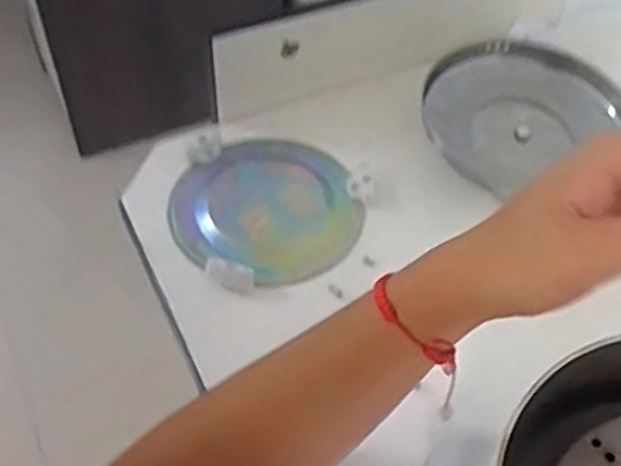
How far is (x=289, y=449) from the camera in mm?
371

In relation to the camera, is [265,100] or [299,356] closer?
[299,356]

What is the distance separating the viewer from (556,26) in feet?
2.470

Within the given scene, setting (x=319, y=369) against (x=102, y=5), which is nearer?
(x=319, y=369)

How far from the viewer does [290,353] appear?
388 mm

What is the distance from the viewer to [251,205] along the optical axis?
0.589m

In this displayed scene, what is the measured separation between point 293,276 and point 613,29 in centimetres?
49.5

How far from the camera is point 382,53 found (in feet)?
2.206

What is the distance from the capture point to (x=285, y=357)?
1.275 feet

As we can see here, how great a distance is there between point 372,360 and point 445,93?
0.352m

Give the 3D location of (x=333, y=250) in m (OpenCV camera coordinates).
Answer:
(0.018, 0.014, 0.554)

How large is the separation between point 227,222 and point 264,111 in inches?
5.35

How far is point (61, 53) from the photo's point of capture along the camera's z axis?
1.758m

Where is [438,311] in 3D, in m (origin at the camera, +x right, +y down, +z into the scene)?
(0.060, 0.037, 0.331)

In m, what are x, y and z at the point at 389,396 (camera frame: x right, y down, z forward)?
(0.041, 0.085, 0.373)

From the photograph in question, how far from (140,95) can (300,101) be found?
1.315 meters

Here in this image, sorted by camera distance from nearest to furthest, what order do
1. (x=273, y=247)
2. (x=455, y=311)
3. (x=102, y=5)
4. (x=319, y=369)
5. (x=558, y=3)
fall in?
(x=455, y=311) < (x=319, y=369) < (x=273, y=247) < (x=558, y=3) < (x=102, y=5)

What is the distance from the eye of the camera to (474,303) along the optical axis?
0.319m

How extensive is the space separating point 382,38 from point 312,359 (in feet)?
1.256

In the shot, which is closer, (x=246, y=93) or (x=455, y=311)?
(x=455, y=311)

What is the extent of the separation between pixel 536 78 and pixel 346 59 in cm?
17.4

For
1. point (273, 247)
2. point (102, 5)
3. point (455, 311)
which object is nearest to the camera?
point (455, 311)

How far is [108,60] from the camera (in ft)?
5.873
